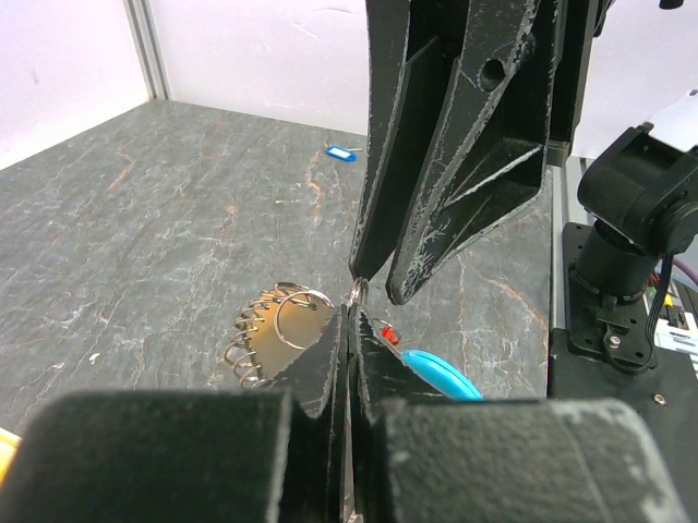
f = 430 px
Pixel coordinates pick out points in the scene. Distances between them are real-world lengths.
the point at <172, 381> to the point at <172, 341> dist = 41 millimeters
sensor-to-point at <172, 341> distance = 359 millimeters
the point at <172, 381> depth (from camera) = 329 millimeters
